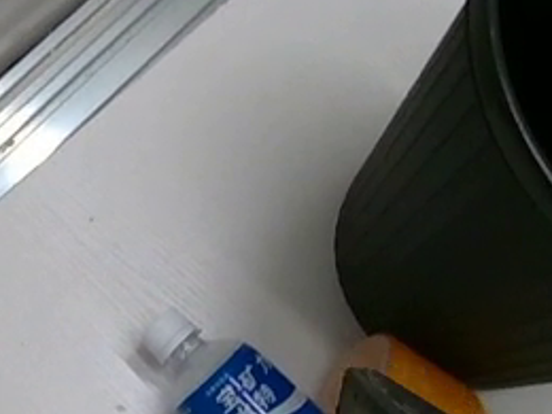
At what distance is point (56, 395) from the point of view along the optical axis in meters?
0.501

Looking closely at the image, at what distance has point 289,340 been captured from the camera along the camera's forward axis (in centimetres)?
54.9

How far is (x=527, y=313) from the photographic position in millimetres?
392

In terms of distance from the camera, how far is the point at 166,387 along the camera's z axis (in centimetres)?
51.9

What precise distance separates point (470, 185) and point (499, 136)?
0.052m

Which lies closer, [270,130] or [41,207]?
[41,207]

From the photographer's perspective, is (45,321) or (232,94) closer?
(45,321)

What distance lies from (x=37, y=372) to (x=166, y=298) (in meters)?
0.097

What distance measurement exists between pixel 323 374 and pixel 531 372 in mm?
138

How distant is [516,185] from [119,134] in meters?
0.312

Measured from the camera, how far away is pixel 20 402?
0.494m

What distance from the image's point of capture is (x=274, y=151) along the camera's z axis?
595 mm

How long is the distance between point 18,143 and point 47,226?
0.068m

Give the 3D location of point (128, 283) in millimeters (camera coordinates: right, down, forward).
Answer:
(-96, 50, 537)

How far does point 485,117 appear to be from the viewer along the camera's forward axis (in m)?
0.326

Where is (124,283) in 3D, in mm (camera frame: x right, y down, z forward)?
(-99, 50, 536)

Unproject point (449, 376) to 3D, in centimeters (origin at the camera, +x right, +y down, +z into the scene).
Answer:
(10.2, 10.2, 51.2)

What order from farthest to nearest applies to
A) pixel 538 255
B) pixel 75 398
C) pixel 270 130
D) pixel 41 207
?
1. pixel 270 130
2. pixel 41 207
3. pixel 75 398
4. pixel 538 255

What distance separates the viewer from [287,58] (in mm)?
623

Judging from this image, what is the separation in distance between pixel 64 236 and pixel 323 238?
0.175 meters

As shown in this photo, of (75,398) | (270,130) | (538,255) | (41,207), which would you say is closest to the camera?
(538,255)

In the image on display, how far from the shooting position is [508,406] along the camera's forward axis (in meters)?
0.569

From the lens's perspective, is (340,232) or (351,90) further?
(351,90)
